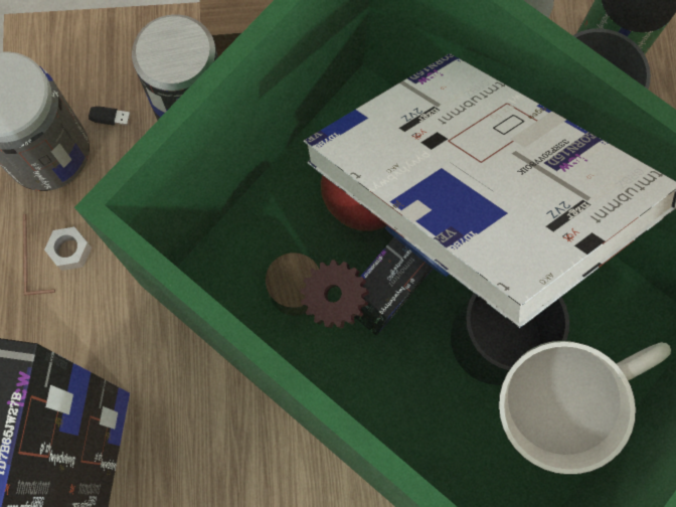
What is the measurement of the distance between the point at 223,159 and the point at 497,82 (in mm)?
214

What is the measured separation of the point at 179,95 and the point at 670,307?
44.9 centimetres

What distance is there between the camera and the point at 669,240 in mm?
701

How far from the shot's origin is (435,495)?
52.2cm

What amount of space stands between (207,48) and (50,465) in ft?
1.101

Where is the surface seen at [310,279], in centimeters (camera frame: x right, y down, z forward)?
(-2.1, 1.9, 67.3)

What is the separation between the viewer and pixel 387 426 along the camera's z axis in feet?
2.445

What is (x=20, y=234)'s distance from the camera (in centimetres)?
78.4

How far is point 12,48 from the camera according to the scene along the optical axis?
0.831m

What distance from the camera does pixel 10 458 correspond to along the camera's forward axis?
1.588 feet

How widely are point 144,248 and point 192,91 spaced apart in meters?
0.110

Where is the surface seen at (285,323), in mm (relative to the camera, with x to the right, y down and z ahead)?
(-45, 60, 766)

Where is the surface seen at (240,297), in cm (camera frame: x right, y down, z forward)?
(-8.4, 3.8, 77.1)

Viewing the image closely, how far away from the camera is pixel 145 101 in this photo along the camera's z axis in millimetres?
820

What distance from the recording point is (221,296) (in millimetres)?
771

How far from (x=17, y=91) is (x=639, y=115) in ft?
1.491

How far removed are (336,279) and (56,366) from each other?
21.8 centimetres

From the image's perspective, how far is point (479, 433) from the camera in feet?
2.445
